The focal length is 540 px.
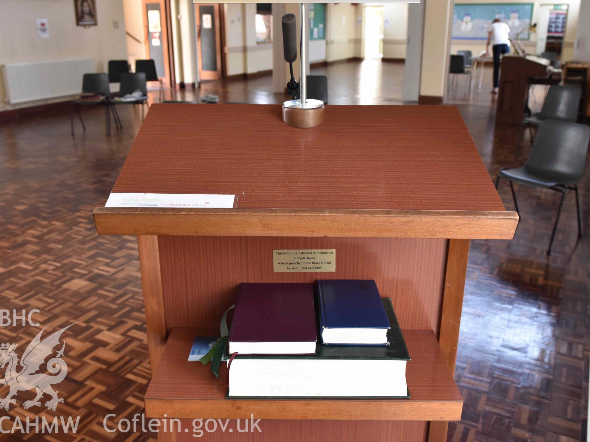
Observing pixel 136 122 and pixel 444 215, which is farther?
pixel 136 122

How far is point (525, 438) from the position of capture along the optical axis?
2133 mm

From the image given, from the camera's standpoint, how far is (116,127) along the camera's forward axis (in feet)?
27.4

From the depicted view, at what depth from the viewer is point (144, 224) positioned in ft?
3.40

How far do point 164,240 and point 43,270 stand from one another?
2.65 metres

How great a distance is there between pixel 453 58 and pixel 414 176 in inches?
456

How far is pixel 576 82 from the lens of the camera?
27.4 feet

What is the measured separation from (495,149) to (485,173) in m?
6.27

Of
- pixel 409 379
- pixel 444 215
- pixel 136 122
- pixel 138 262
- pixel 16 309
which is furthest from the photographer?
pixel 136 122

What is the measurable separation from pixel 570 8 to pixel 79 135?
15.4 meters

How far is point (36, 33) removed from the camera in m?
9.48

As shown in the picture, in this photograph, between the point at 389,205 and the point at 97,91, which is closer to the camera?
the point at 389,205

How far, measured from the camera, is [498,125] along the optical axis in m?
8.43

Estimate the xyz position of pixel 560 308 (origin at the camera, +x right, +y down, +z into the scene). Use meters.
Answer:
(1.58, 0.52, 3.15)

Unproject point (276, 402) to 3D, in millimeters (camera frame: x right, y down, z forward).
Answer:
(-38, 377, 1113)

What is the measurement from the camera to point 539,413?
7.47 feet

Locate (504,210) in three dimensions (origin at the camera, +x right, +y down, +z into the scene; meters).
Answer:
(0.41, -0.02, 1.03)

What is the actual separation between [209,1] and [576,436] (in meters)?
2.14

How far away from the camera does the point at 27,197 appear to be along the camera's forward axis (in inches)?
202

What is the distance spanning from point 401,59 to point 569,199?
1604 cm

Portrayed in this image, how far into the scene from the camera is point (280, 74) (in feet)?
36.8

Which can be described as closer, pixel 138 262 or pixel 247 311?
pixel 247 311

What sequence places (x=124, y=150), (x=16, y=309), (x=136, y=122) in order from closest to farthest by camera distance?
(x=16, y=309) → (x=124, y=150) → (x=136, y=122)
